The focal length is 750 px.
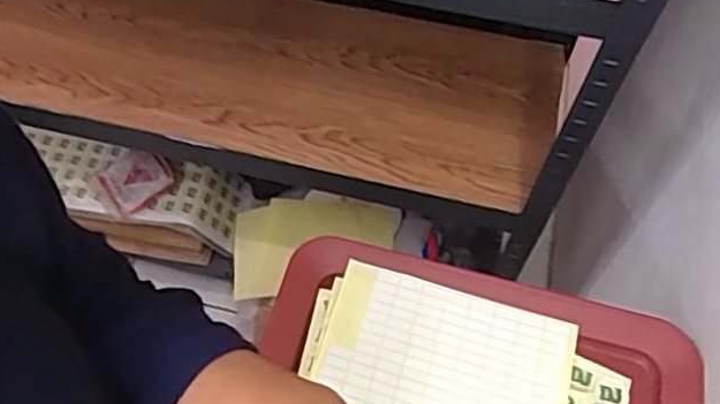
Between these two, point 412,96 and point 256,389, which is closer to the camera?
point 256,389

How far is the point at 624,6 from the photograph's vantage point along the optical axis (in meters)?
0.654

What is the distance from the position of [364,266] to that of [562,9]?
29.1 centimetres

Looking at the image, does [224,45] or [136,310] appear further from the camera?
[224,45]

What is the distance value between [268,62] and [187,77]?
12.0cm

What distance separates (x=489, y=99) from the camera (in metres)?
1.074

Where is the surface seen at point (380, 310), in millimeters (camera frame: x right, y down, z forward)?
(18, 99, 693)

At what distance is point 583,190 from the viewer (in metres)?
1.257

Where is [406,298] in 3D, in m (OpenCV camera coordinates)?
(0.042, 0.088, 0.697)

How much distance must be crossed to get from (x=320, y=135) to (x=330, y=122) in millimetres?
24

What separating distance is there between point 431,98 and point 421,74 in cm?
4.4

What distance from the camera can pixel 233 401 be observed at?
300 millimetres

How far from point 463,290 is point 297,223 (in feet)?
2.105

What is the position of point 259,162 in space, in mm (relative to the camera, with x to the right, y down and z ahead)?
(-136, -53, 1014)

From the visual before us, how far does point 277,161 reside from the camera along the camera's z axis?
1.003 meters

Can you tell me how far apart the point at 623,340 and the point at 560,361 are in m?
0.064

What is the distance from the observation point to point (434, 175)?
0.998 m

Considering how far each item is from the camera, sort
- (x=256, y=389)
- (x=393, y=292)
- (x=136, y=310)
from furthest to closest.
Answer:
(x=393, y=292), (x=136, y=310), (x=256, y=389)

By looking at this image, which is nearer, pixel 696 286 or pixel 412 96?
pixel 696 286

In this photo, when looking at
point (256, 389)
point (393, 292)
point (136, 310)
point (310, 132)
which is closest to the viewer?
point (256, 389)

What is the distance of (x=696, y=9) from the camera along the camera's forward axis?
0.981 metres

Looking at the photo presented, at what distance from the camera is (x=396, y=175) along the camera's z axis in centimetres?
99.3

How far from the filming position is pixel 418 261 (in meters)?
0.705
